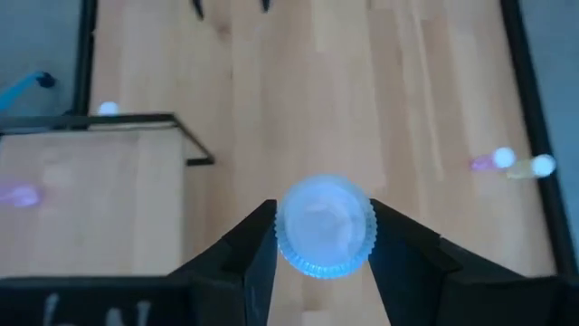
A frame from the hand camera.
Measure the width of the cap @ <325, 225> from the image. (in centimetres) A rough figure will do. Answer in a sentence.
A grasp on the cap @ <325, 225> requires a jaw opening of about 3 cm.

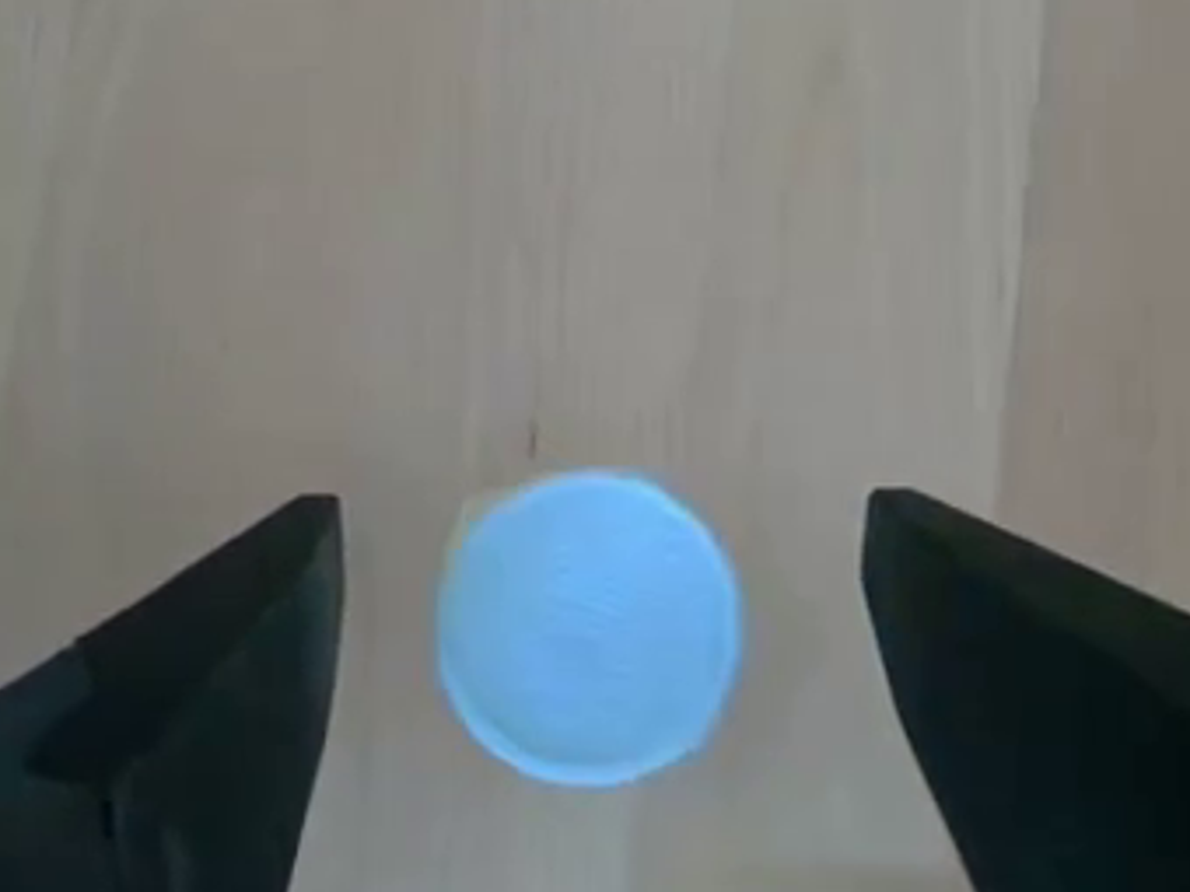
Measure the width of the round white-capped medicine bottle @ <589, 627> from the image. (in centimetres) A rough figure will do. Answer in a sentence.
A grasp on the round white-capped medicine bottle @ <589, 627> requires a jaw opening of about 3 cm.

